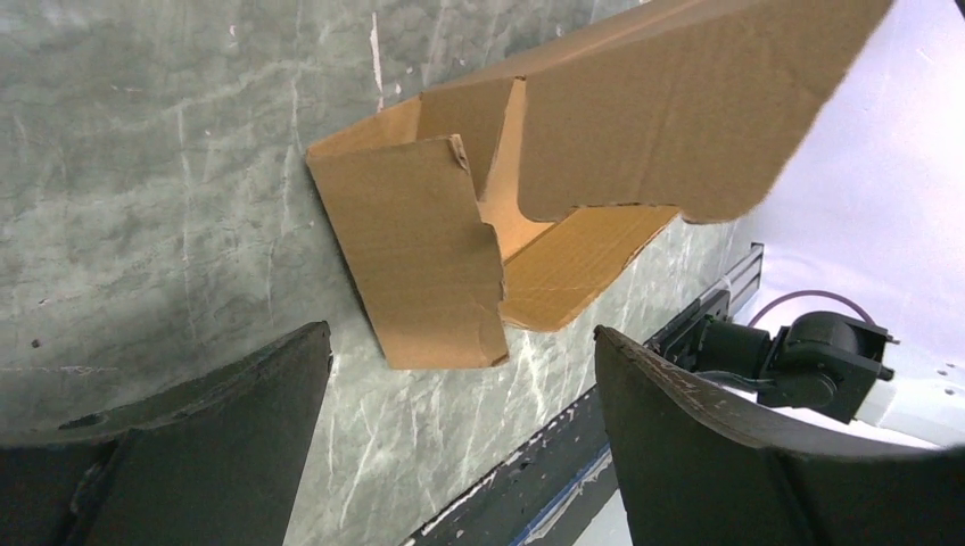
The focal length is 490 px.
By how much, and which way, is the box near [678, 90] off to the side of the gripper?
Options: left 1.8 inches | right 1.8 inches
=> right 1.8 inches
how far is the box near [678, 90] in front of gripper along the direction its pointing
=> 0.5 inches
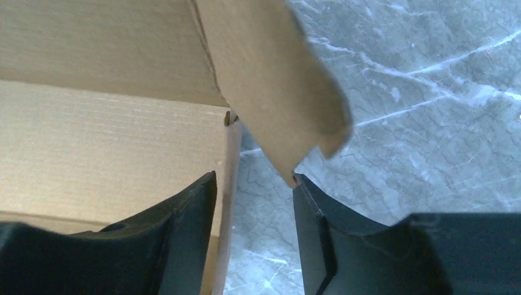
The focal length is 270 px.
By how much, and which way, is the box near [129, 73] off to the side of the gripper?
Options: left 3.0 inches | right 3.0 inches
=> left 3.0 inches
how far is the box near [129, 73] in front of gripper along the direction its pointing
Options: 2.1 inches | 10.6 inches | 3.6 inches | 6.2 inches
=> 2.1 inches
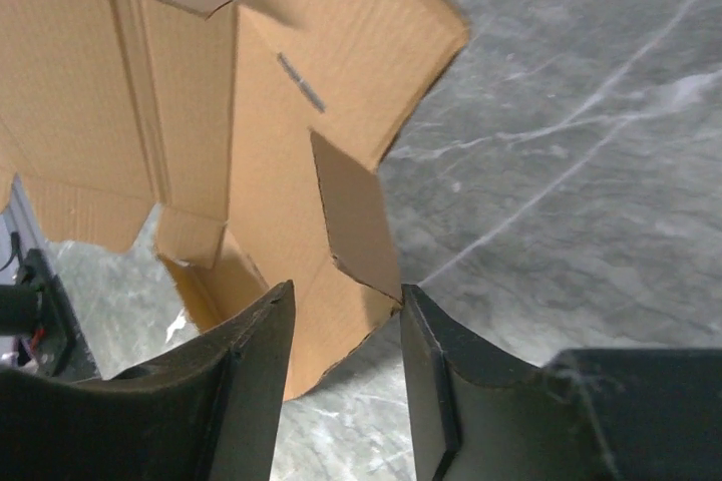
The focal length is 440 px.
By how much, and which way, is the box near [220, 109] off to the side of the gripper?
Options: right 2.6 inches | left 2.6 inches
=> left 2.6 inches
how far is the box near [220, 109] in front of gripper along the direction its pointing
Options: 29.2 inches | 4.0 inches | 15.0 inches | 7.7 inches
=> 4.0 inches
